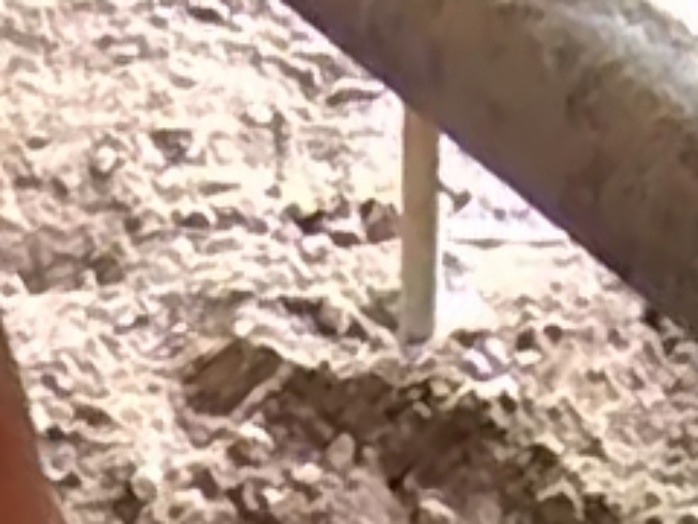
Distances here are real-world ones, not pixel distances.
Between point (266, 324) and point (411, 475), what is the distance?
9.38 inches

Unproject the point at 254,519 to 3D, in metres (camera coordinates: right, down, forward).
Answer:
(-0.088, 0.241, 1.579)

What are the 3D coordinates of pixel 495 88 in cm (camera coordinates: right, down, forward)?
(2.7, -3.1, 29.9)

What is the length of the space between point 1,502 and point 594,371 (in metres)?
1.395

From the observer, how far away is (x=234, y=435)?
1647 mm

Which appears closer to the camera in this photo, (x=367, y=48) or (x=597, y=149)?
(x=597, y=149)

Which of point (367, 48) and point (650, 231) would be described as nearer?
point (650, 231)

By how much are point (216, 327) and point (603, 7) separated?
146.9 cm

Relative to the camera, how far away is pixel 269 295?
178.0 centimetres

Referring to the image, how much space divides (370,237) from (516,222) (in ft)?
0.535

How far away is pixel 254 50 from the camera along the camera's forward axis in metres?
2.172

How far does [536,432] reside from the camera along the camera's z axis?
64.46 inches

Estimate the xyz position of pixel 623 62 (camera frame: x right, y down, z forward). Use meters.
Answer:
(0.048, -0.034, 0.283)

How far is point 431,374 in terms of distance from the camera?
1.648 m

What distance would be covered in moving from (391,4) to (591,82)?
0.180ft

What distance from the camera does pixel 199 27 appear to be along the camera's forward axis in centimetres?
220.9

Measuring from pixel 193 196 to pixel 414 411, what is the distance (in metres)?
0.458

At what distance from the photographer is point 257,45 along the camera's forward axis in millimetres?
2182

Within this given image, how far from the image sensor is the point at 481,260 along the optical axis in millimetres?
1796

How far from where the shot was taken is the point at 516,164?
0.302m
